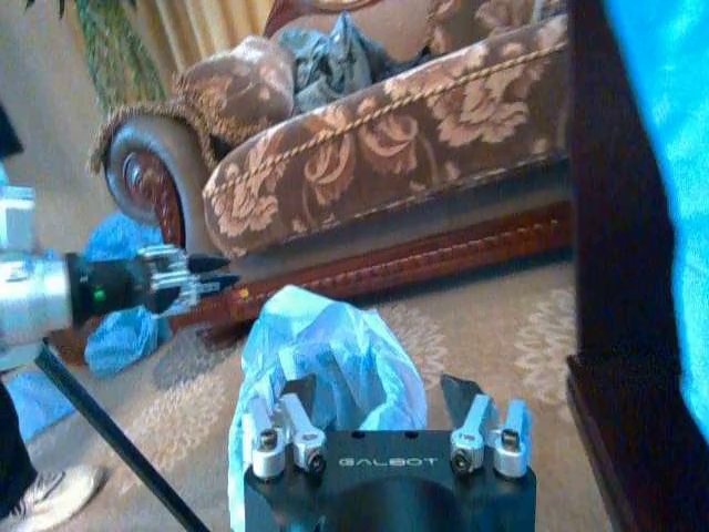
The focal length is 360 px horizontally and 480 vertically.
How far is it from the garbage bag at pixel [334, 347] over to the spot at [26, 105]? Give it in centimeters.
257.9 cm
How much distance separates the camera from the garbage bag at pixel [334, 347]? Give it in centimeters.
51.5 cm
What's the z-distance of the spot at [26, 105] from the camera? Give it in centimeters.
207.8 cm
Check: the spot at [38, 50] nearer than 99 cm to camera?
No
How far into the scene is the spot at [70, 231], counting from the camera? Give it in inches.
88.1 in
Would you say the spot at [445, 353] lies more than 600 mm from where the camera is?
Yes
